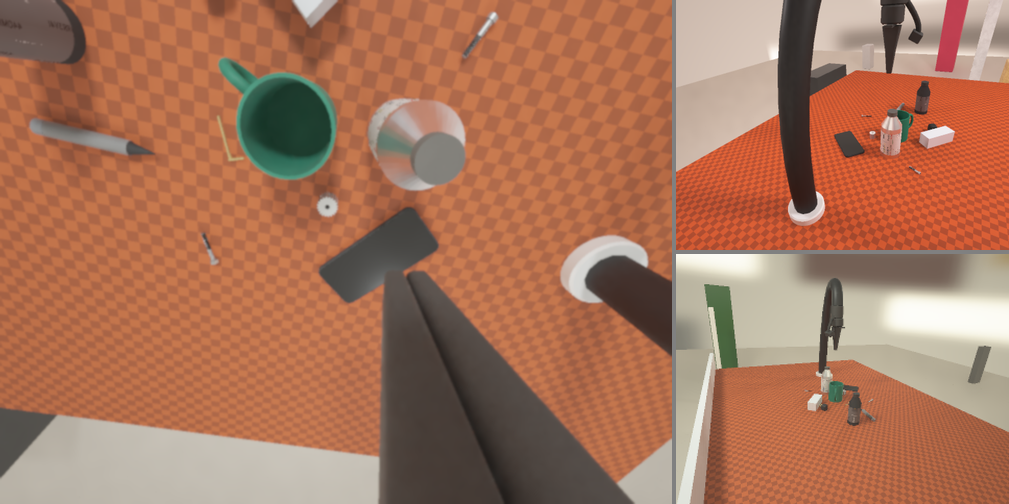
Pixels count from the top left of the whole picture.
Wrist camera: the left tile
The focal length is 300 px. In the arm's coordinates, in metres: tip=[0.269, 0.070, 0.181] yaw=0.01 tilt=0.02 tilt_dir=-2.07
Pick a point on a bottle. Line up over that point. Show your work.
Bottle: at (428, 152)
Going straight down, the gripper lands at: (360, 152)
Offset right in the picture ≈ 0.031 m
Offset up in the picture ≈ 0.026 m
Picture right, in the arm's axes = (cos(yaw), sin(yaw)) = (cos(0.01), sin(0.01)) = (1.000, 0.010)
Picture up, in the arm's axes = (-sin(yaw), cos(yaw)) = (-0.010, 1.000)
Move = offset right · picture right + offset up · picture up = 0.031 · (1.000, 0.010) + 0.026 · (-0.010, 1.000) = (0.031, 0.026) m
Goal = tip + move = (0.269, 0.070) + (0.031, 0.026) = (0.300, 0.096) m
Distance to move = √(0.031² + 0.026²) = 0.040 m
Lined up before moving (within 0.02 m)? 0.040 ≥ 0.02, so no
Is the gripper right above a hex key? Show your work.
Hex key: at (226, 143)
Going straight down, the gripper lands at: (360, 152)
Offset right in the picture ≈ -0.147 m
Offset up in the picture ≈ 0.008 m
Picture right, in the arm's axes = (cos(yaw), sin(yaw)) = (cos(0.01), sin(0.01)) = (1.000, 0.010)
Picture up, in the arm's axes = (-sin(yaw), cos(yaw)) = (-0.010, 1.000)
Move = offset right · picture right + offset up · picture up = -0.147 · (1.000, 0.010) + 0.008 · (-0.010, 1.000) = (-0.147, 0.007) m
Goal = tip + move = (0.269, 0.070) + (-0.147, 0.007) = (0.122, 0.077) m
Distance to move = √((-0.147)² + 0.007²) = 0.147 m
Lined up (within 0.02 m)? 0.147 ≥ 0.02, so no
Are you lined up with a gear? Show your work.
Gear: at (327, 204)
Going straight down, the gripper lands at: (360, 152)
Offset right in the picture ≈ -0.036 m
Offset up in the picture ≈ -0.053 m
Picture right, in the arm's axes = (cos(yaw), sin(yaw)) = (cos(0.01), sin(0.01)) = (1.000, 0.010)
Picture up, in the arm's axes = (-sin(yaw), cos(yaw)) = (-0.010, 1.000)
Move = offset right · picture right + offset up · picture up = -0.036 · (1.000, 0.010) + (-0.053) · (-0.010, 1.000) = (-0.035, -0.053) m
Goal = tip + move = (0.269, 0.070) + (-0.035, -0.053) = (0.234, 0.017) m
Distance to move = √((-0.035)² + (-0.053)²) = 0.064 m
Lined up (within 0.02 m)? 0.064 ≥ 0.02, so no
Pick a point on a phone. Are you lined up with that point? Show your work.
Phone: at (379, 256)
Going straight down, the gripper lands at: (360, 152)
Offset right in the picture ≈ 0.030 m
Offset up in the picture ≈ -0.125 m
Picture right, in the arm's axes = (cos(yaw), sin(yaw)) = (cos(0.01), sin(0.01)) = (1.000, 0.010)
Picture up, in the arm's axes = (-sin(yaw), cos(yaw)) = (-0.010, 1.000)
Move = offset right · picture right + offset up · picture up = 0.030 · (1.000, 0.010) + (-0.125) · (-0.010, 1.000) = (0.031, -0.125) m
Goal = tip + move = (0.269, 0.070) + (0.031, -0.125) = (0.300, -0.055) m
Distance to move = √(0.031² + (-0.125)²) = 0.129 m
Lined up (within 0.02 m)? 0.129 ≥ 0.02, so no
